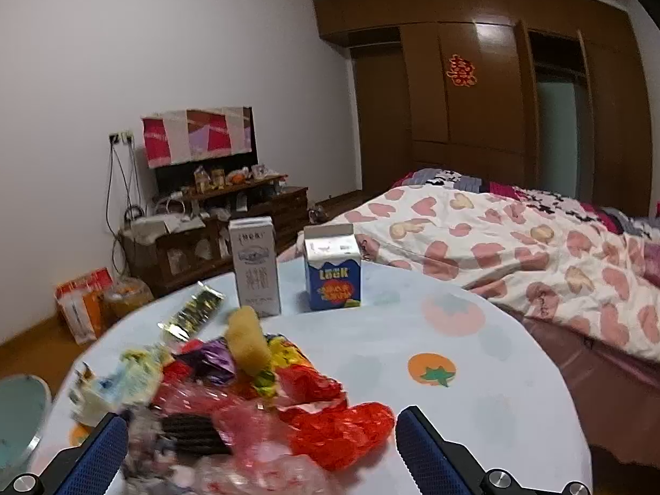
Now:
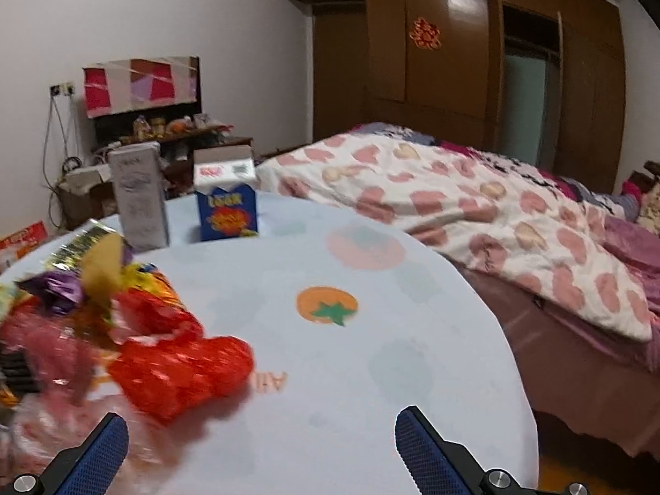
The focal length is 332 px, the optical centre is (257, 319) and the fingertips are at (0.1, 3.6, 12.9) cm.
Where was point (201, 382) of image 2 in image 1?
[367, 441]
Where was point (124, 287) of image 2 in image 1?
[274, 359]
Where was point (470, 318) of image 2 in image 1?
[539, 371]
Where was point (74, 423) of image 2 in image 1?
[263, 480]
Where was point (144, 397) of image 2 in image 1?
[328, 456]
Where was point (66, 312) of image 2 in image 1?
[224, 381]
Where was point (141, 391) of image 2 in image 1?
[324, 452]
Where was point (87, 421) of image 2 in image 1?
[275, 477]
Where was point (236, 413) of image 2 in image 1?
[379, 462]
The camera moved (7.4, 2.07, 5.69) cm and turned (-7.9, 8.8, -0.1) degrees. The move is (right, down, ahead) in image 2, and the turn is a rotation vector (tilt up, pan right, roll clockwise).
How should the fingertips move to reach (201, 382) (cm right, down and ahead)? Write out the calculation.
In image 1: (367, 441)
Lens distortion: too large to triangulate
Estimated depth ≈ 17.8 cm
Right of the camera = (x - centre x) × depth / focal length = (201 - 257) × 17.8 / 332 = -3.0 cm
Down from the camera = (y - centre y) × depth / focal length = (382 - 319) × 17.8 / 332 = 3.4 cm
From the fingertips = (right, down, depth) - fingertips = (-3.0, 3.4, 17.8) - (0.1, 3.6, 12.9) = (-3.1, -0.2, 4.9) cm
Would closing now pinch that exact spot? no
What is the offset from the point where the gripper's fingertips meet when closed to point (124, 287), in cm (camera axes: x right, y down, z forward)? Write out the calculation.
In image 1: (274, 359)
Lens distortion: too large to triangulate
Estimated depth ≈ 25.2 cm
Right of the camera ≈ -10.8 cm
Down from the camera ≈ -2.6 cm
From the fingertips = (right, down, depth) - fingertips = (-10.8, -2.6, 25.2) - (0.1, 3.6, 12.9) = (-10.9, -6.2, 12.3) cm
Would closing now pinch that exact spot? no
